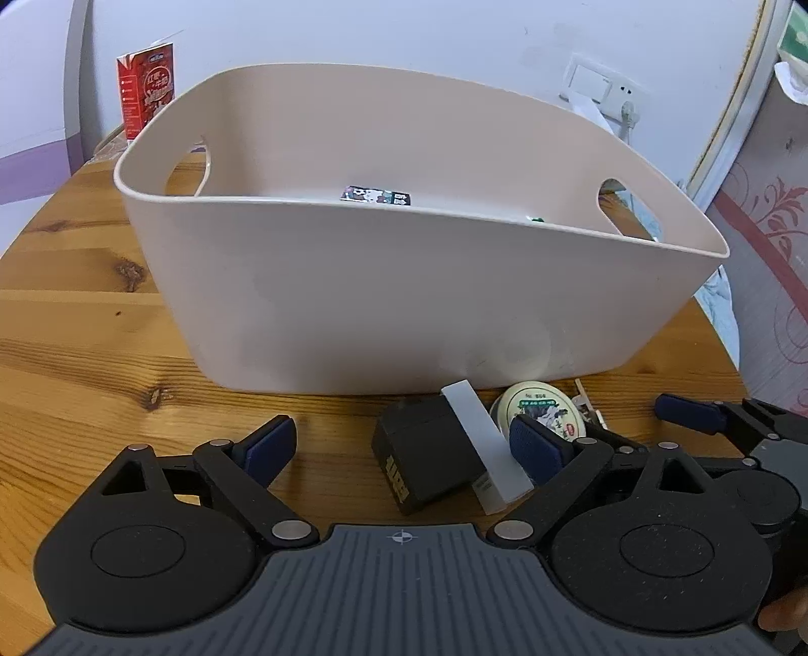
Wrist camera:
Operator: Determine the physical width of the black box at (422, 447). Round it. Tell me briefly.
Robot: About 4 centimeters.
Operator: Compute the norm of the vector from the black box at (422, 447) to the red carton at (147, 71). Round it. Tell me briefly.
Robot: About 42 centimeters apart.
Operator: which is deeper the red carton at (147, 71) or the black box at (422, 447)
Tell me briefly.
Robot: The red carton.
